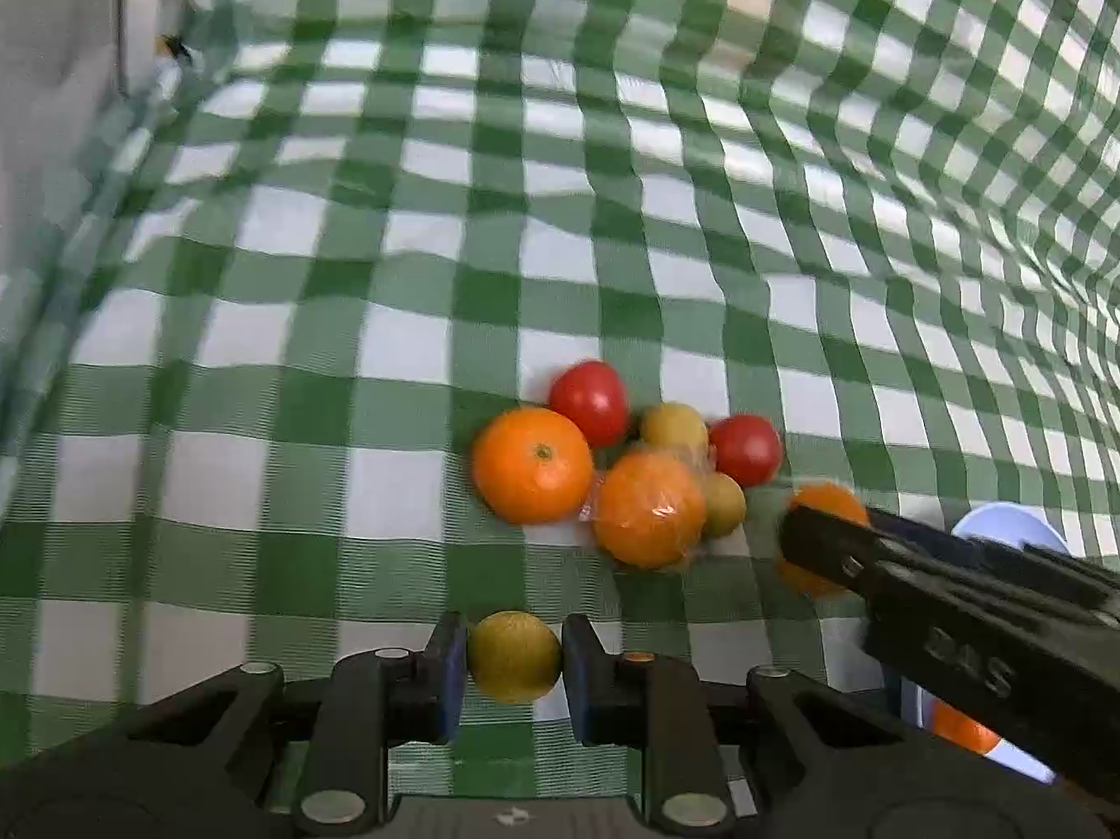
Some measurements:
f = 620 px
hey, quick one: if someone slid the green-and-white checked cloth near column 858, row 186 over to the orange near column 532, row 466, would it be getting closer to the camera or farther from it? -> closer
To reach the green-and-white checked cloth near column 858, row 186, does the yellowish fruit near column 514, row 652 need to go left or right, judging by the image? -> right
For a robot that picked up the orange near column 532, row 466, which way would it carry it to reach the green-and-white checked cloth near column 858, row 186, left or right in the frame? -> right
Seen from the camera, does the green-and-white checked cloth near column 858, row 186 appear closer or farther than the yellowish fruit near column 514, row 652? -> farther
